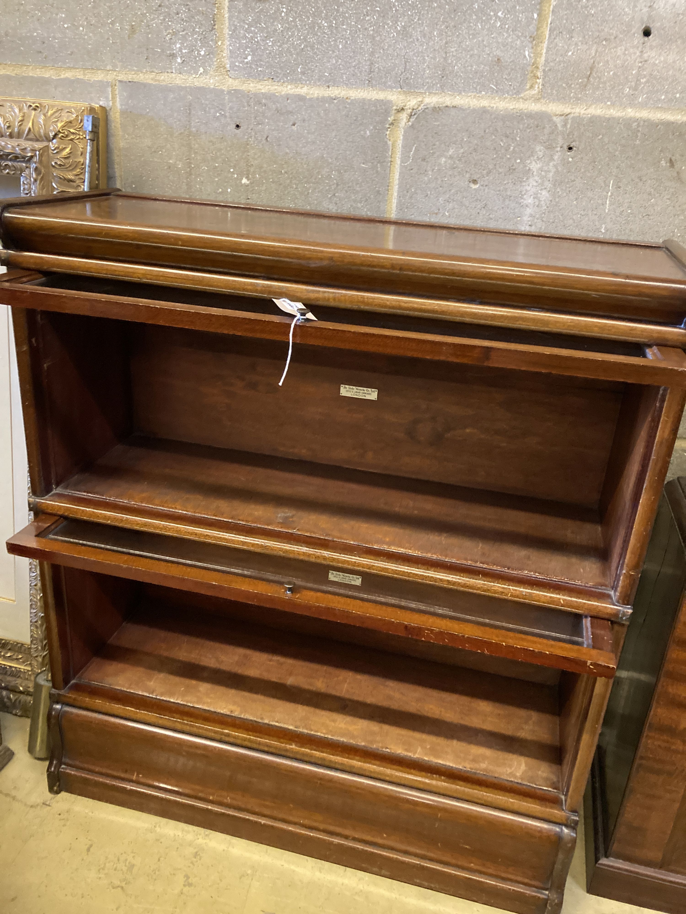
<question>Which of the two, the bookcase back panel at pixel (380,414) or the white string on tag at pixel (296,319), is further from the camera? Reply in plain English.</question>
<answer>The bookcase back panel sits farther back.</answer>
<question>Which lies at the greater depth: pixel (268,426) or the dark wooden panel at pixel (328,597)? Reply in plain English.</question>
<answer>The farther one is pixel (268,426).</answer>
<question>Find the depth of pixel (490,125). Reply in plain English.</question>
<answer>1.52 m from the camera.</answer>
